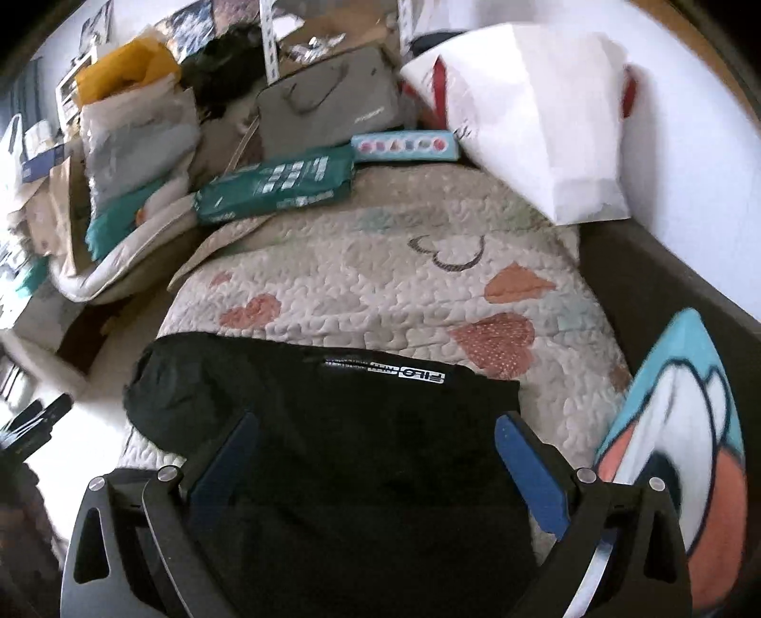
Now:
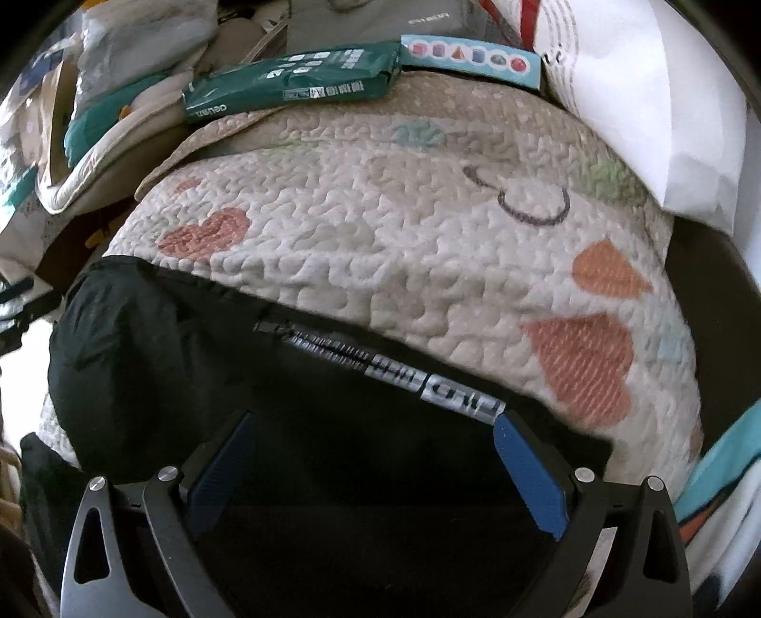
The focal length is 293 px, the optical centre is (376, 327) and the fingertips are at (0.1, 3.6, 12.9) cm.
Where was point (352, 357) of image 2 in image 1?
[359, 364]
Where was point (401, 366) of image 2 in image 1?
[385, 365]
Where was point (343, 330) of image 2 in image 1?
[352, 352]
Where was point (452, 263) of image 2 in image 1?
[406, 307]
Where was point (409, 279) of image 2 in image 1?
[382, 321]
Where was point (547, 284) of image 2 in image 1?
[464, 306]
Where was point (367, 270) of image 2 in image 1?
[359, 320]
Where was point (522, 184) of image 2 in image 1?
[450, 243]
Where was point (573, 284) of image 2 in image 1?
[485, 302]
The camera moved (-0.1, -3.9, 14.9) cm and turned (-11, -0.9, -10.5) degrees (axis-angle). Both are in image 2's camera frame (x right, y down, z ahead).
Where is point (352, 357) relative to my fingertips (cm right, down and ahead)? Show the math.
Same point in image 1: (359, 364)
Lens distortion: small
Corrected for the turn = (359, 364) rotated by (11, 0.9, 10.5) degrees = (362, 305)
Shift in y = 305 - 357 = -52 px
Pixels from centre = 305 - 327 = -22 px
Depth = (focal length * move down - pixels from centre * move ahead) / shift = (293 * (-3.9) - (-22) * 14.9) / (-52) = (-1142.7 - (-327.8)) / (-52) = -814.9 / (-52) = 15.7 cm
Right of the camera = (x - centre x) * depth / focal length = (352 - 376) * 15.7 / 293 = -1.3 cm
Down from the camera = (y - centre y) * depth / focal length = (357 - 327) * 15.7 / 293 = 1.6 cm
Offset = (right, down, depth) - fingertips = (-1.3, 1.6, 15.7) - (0.1, 3.6, 12.9) = (-1.4, -2.0, 2.8) cm
Would closing now pinch that exact spot? no
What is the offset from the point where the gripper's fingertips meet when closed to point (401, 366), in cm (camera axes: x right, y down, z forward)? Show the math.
Same point in image 1: (385, 365)
Lens distortion: small
Corrected for the turn = (385, 365) rotated by (11, 0.9, 10.5) degrees = (388, 310)
Shift in y = 310 - 366 = -56 px
Pixels from centre = 310 - 327 = -17 px
Depth = (focal length * move down - pixels from centre * move ahead) / shift = (293 * (-3.9) - (-17) * 14.9) / (-56) = (-1142.7 - (-253.3)) / (-56) = -889.4 / (-56) = 15.9 cm
Right of the camera = (x - centre x) * depth / focal length = (401 - 376) * 15.9 / 293 = 1.4 cm
Down from the camera = (y - centre y) * depth / focal length = (366 - 327) * 15.9 / 293 = 2.1 cm
Offset = (right, down, depth) - fingertips = (1.4, 2.1, 15.9) - (0.1, 3.6, 12.9) = (1.3, -1.5, 3.0) cm
Would closing now pinch that exact spot? no
